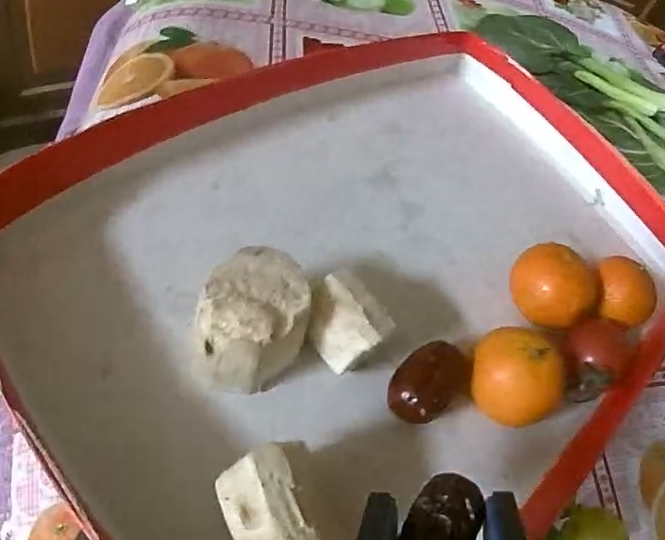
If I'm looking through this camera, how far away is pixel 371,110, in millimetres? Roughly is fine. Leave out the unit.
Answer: 266
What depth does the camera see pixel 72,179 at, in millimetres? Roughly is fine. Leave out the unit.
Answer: 184
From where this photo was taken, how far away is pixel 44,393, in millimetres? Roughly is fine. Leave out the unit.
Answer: 143
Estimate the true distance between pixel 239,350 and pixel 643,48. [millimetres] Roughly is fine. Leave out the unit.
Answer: 553
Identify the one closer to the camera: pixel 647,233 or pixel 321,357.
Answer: pixel 321,357
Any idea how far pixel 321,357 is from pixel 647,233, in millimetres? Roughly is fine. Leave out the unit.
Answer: 206
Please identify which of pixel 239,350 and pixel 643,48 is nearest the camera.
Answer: pixel 239,350
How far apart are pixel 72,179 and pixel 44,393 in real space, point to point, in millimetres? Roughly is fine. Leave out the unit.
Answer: 82
